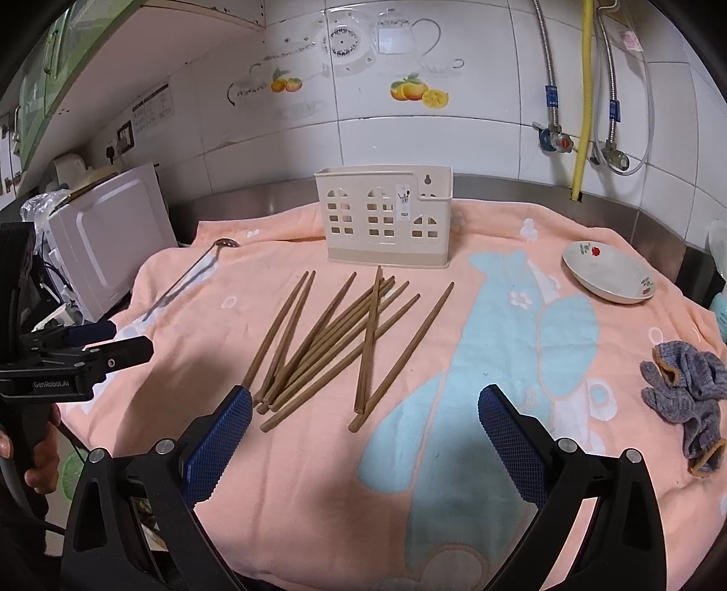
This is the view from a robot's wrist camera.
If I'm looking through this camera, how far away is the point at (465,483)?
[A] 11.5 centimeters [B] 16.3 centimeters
[B]
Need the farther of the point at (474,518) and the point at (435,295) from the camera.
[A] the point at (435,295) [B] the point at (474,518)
[A]
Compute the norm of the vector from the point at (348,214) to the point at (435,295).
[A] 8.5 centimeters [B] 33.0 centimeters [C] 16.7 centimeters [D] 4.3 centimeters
[C]
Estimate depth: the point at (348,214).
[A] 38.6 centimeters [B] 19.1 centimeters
[A]
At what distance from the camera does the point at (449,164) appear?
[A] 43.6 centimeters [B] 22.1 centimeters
[A]
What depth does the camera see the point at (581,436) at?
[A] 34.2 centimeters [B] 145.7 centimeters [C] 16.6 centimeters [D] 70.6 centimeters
[C]
